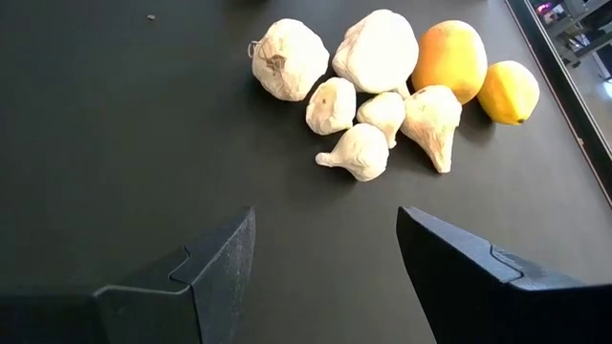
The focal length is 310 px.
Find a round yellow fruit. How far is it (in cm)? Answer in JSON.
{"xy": [509, 95], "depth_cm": 28.6}
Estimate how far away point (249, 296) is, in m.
0.148
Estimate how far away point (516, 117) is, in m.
0.292
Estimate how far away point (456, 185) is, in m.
0.254
